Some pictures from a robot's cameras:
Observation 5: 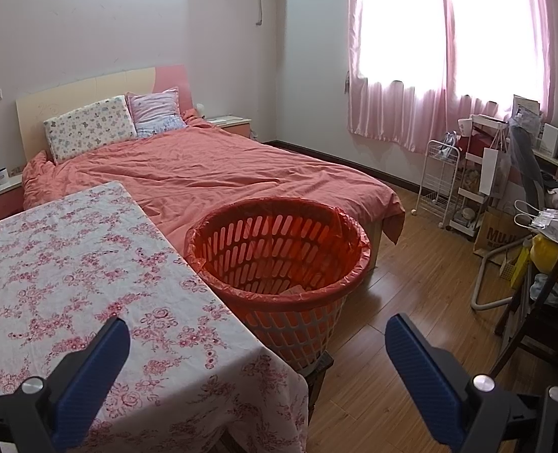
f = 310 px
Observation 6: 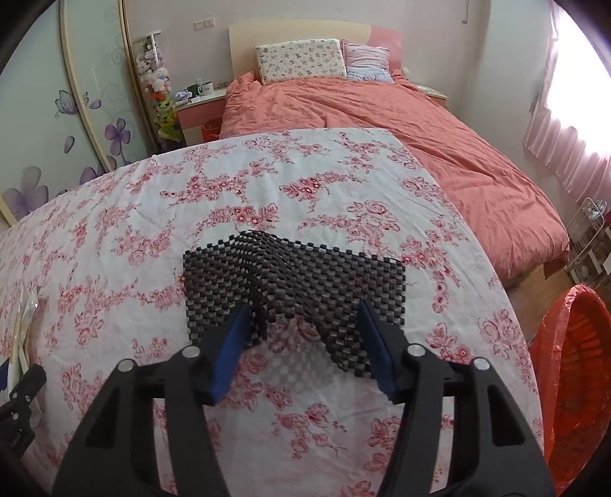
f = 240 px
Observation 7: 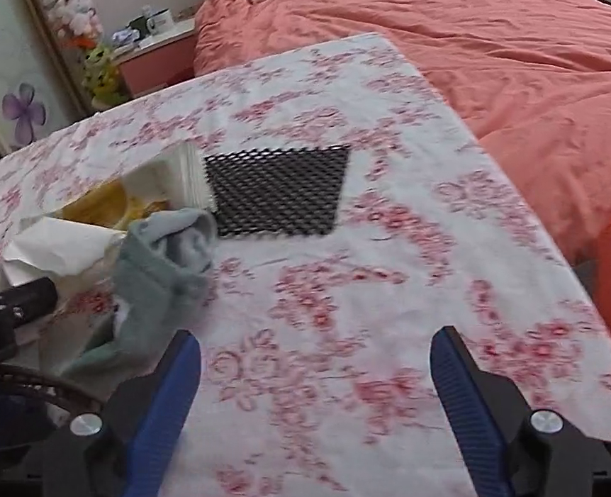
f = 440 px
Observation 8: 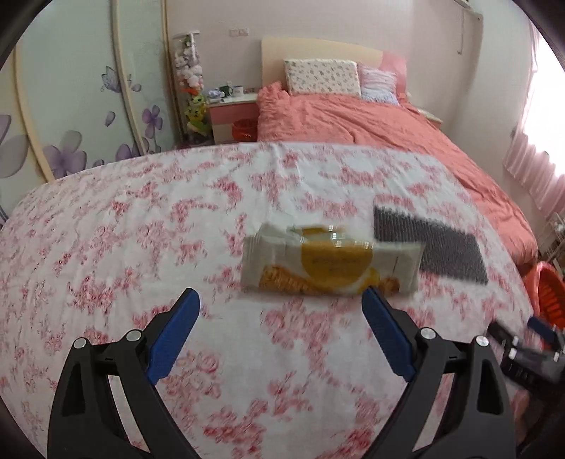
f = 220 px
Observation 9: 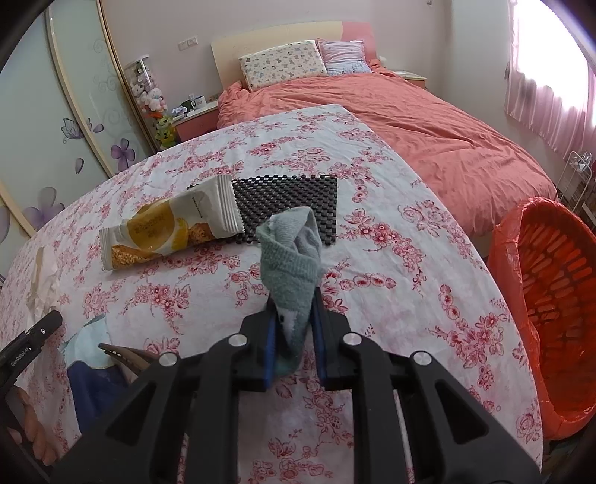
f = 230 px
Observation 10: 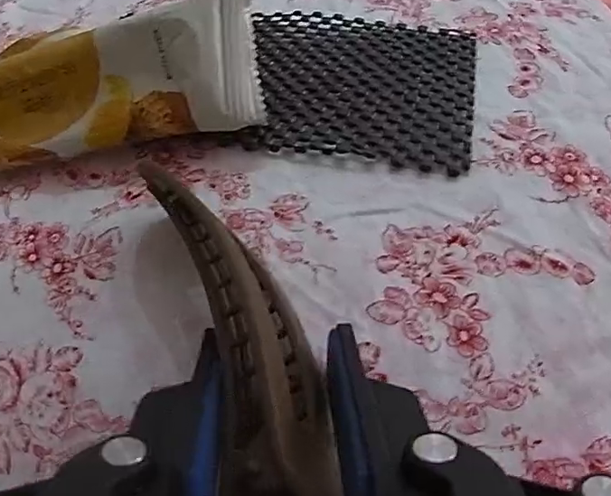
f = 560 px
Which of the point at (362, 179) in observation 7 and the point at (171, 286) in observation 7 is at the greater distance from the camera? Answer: the point at (362, 179) in observation 7
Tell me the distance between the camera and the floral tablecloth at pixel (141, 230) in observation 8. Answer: about 0.7 feet
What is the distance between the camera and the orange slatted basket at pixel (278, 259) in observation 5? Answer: about 2.1 feet
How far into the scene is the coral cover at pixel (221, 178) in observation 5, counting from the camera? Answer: about 4.5 feet
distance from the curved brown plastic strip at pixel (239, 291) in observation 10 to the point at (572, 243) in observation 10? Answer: about 0.3 feet
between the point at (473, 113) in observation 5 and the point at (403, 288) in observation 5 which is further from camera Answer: the point at (473, 113) in observation 5
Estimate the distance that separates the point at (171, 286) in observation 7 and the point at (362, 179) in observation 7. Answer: about 0.4 feet
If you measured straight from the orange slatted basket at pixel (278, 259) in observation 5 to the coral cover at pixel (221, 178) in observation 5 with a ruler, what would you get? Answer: about 2.8 feet
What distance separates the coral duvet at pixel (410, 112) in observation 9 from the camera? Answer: about 3.0 feet
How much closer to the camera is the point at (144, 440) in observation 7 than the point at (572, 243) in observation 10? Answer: 0.2 feet
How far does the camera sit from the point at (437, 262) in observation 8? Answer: about 0.6 feet
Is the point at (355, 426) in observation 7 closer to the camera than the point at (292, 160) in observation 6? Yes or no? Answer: yes
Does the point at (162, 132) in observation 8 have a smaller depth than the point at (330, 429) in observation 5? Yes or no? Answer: no
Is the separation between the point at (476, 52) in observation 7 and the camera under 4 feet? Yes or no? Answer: yes
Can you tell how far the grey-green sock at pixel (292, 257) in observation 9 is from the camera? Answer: about 0.3 feet
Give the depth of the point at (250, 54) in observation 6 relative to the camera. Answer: about 4.4 feet
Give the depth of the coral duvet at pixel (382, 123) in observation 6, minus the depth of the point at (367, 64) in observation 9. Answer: -2.0 feet
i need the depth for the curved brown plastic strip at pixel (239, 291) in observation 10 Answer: about 0.4 feet
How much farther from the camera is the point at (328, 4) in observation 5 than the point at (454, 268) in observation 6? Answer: 7.5 feet
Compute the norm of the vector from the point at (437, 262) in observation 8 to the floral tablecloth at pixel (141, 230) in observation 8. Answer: about 1.1 feet
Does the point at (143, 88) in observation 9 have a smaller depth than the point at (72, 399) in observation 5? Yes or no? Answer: no
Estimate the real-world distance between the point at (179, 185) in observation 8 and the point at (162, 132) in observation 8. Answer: about 5.9 feet
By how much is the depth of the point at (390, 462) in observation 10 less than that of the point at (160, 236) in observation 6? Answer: 0.3 feet
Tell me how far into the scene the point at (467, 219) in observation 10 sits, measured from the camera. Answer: about 0.5 feet
